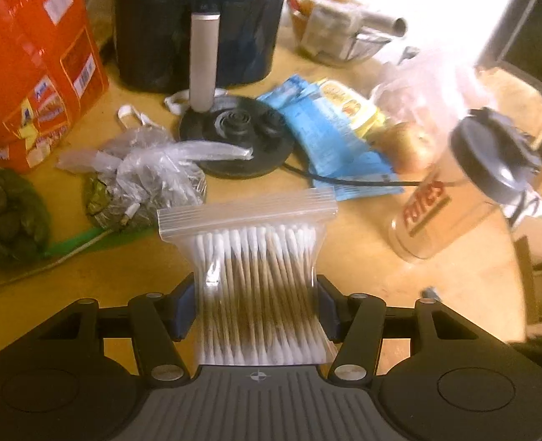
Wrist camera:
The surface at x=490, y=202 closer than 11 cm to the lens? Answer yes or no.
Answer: No
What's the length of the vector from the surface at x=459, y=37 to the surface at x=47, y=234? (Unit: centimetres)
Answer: 121 cm
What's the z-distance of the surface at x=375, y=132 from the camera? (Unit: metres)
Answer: 0.41 m
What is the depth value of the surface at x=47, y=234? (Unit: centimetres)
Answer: 26 cm
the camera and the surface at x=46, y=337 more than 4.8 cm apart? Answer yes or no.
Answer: Yes
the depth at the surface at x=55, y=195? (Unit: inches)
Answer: 12 in
